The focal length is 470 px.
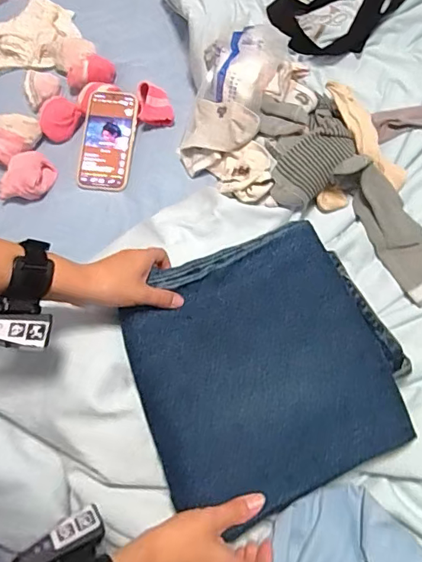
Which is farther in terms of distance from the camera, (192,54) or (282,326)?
(192,54)

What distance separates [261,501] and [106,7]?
881mm

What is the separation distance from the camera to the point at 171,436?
53.7 cm

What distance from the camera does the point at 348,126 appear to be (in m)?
0.636

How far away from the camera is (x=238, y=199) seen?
0.637 metres

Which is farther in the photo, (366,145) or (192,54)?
(192,54)

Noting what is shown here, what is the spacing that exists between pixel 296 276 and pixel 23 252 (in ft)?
0.965

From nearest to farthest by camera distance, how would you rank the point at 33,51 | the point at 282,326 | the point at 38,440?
the point at 282,326 < the point at 38,440 < the point at 33,51

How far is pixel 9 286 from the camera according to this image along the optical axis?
1.532 feet

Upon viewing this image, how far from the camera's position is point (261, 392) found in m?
0.538

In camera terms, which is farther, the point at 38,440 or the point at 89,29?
the point at 89,29

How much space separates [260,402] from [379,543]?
7.16 inches

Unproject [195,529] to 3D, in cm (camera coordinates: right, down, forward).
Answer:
(-0.9, 21.5, 48.1)

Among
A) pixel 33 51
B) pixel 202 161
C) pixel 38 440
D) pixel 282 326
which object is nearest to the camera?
pixel 282 326

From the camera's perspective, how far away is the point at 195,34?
2.253 ft

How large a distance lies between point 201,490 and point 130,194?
0.418m

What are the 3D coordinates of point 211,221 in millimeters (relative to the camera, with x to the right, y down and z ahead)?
(2, -85, 640)

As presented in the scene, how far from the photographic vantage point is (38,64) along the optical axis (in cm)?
82.1

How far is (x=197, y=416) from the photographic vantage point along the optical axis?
1.761 feet

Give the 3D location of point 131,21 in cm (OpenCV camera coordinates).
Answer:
(-15.7, -50.4, 85.2)

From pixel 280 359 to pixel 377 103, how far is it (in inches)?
17.86

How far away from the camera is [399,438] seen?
1.689 feet

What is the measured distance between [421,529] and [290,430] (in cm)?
18.5
